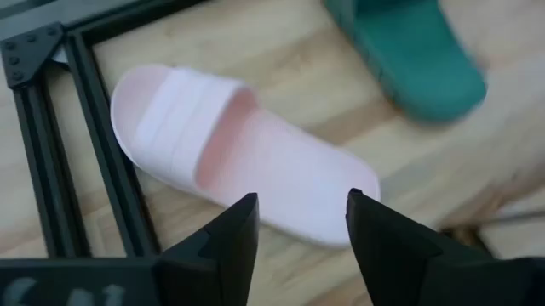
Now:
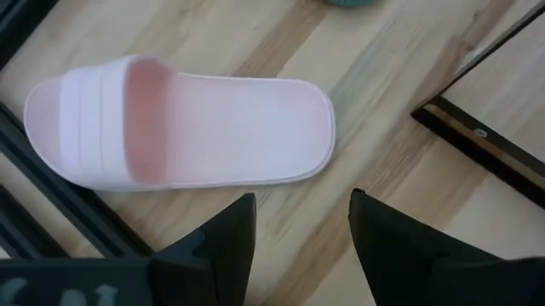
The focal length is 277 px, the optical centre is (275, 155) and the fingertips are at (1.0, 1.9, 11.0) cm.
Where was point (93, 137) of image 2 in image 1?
[175, 131]
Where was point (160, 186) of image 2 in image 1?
[206, 194]
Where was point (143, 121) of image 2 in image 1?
[221, 136]
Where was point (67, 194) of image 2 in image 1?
[117, 163]
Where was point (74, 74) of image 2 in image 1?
[183, 73]
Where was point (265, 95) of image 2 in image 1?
[326, 159]
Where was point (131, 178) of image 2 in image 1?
[193, 178]
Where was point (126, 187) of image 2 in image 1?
[178, 183]
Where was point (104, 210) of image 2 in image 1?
[138, 191]
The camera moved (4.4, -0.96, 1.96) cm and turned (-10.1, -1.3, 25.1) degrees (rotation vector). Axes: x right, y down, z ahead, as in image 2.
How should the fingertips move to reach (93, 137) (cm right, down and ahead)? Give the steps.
In image 1: (175, 131)
Lens distortion: small
Without the rotation = (175, 131) rotated by (10.1, 1.3, -25.1) degrees = (169, 127)
Disparity in x = 169 - 93 = 76 px
Pixels from centre = 169 - 275 = -106 px
Depth = (focal length * move right - pixels from centre * move ahead) / disparity = (277 * 4.4 - (-106) * 1.96) / 76 = (1218.8 - (-207.76)) / 76 = 1426.56 / 76 = 18.8 cm
Right of the camera = (x - centre x) * depth / focal length = (93 - 275) * 18.8 / 277 = -12.4 cm
Down from the camera = (y - centre y) * depth / focal length = (137 - 155) * 18.8 / 277 = -1.2 cm
From the fingertips = (right, down, depth) - fingertips = (-12.4, -1.2, 18.8) - (1.0, 1.9, 11.0) = (-13.4, -3.1, 7.8) cm
Between the fingers? no
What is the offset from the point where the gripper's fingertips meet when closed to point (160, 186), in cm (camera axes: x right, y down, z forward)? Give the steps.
In image 1: (206, 194)
Lens distortion: small
Without the rotation = (206, 194) rotated by (10.1, 1.3, -25.1) degrees = (226, 170)
Disparity in x = 226 - 160 = 66 px
Pixels from centre = 226 - 275 = -49 px
Depth = (focal length * move right - pixels from centre * move ahead) / disparity = (277 * 4.4 - (-49) * 1.96) / 66 = (1218.8 - (-96.04)) / 66 = 1314.84 / 66 = 19.9 cm
Right of the camera = (x - centre x) * depth / focal length = (160 - 275) * 19.9 / 277 = -8.3 cm
Down from the camera = (y - centre y) * depth / focal length = (186 - 155) * 19.9 / 277 = 2.2 cm
From the fingertips = (right, down, depth) - fingertips = (-8.3, 2.2, 19.9) - (1.0, 1.9, 11.0) = (-9.3, 0.3, 8.9) cm
Between the fingers? no
